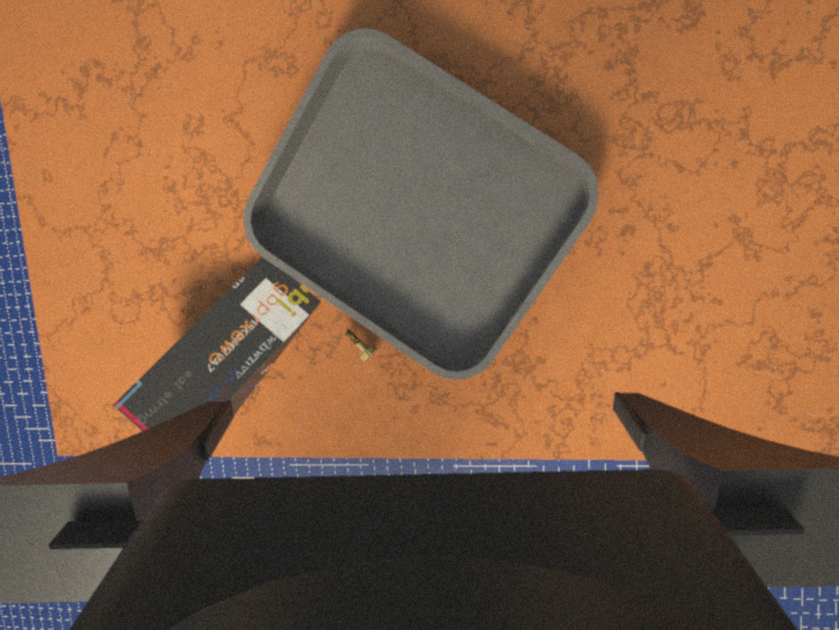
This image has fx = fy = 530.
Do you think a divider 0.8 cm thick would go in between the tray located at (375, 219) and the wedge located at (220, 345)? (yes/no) no
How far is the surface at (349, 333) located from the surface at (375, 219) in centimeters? 7.3 cm
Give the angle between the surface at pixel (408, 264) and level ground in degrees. 0°
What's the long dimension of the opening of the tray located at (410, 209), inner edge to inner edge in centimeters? 16.6 cm
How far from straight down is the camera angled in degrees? 13°
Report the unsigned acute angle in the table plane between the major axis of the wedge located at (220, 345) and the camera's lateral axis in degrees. 51°
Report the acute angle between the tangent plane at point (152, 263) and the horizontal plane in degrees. 0°
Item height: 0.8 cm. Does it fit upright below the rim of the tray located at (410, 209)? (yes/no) yes
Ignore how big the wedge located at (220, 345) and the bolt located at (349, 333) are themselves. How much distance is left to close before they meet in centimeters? 2.5 cm
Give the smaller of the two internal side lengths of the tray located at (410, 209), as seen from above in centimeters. 13.6 cm
